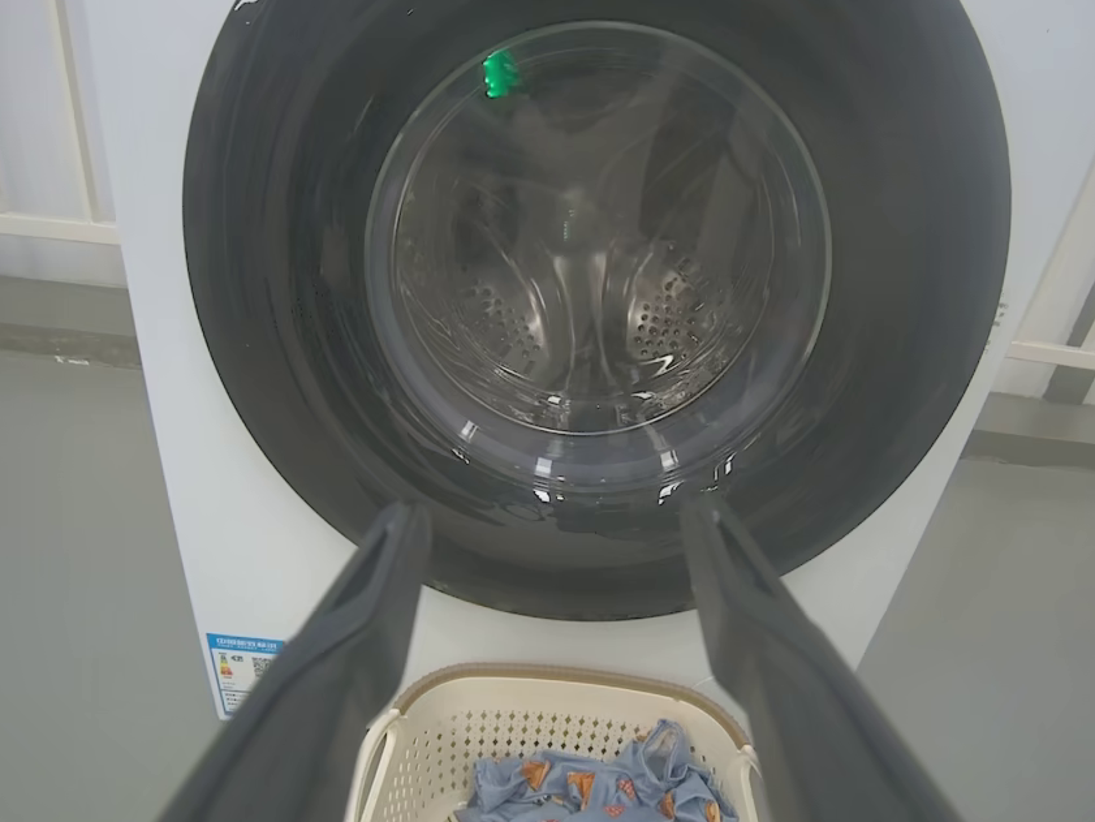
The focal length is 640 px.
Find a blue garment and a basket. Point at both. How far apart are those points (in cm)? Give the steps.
Blue garment: pixel (565, 814), depth ≈ 50.6 cm
Basket: pixel (490, 710), depth ≈ 54.1 cm
Offset in the image plane ≈ 9.3 cm
Depth offset = 54.1 - 50.6 = 3.5 cm
Straight-line distance = √(offset in the image plane² + depth offset²) = √(9.3² + 3.5²) = 9.9 cm
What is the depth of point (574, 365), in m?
0.475
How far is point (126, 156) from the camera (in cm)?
35.9
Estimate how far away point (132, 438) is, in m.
1.003
